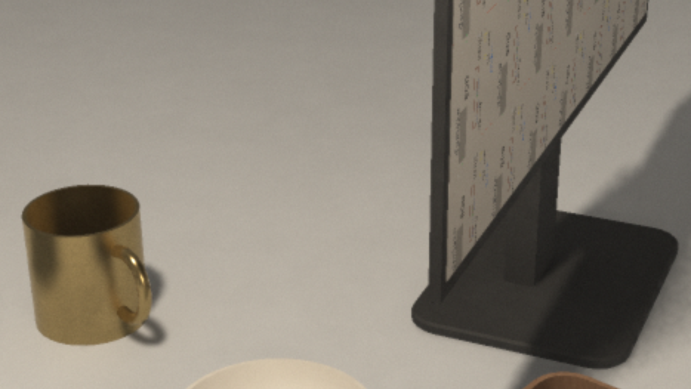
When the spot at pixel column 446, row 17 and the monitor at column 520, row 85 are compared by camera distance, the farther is the monitor at column 520, row 85.
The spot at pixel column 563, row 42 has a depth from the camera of 101.6 cm.
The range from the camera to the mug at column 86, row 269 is 103.0 cm.
